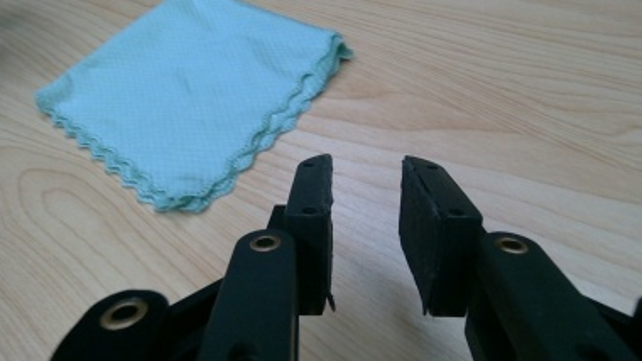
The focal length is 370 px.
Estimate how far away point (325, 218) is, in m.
0.07
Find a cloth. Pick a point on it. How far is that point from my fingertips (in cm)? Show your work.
Where the fingertips would meet: pixel (366, 203), depth ≈ 11.2 cm
Cloth: pixel (179, 100), depth ≈ 18.8 cm
Forward = object depth − fingertip depth = 18.8 − 11.2 = 7.6 cm
Right of the fingertips ≈ -9.0 cm
Down from the fingertips ≈ -4.8 cm
Total distance = √(forward² + right² + down²) = √(7.6² + (-9.0)² + (-4.8)²) = 12.7 cm
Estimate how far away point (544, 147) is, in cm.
14.9
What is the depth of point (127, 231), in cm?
14.9
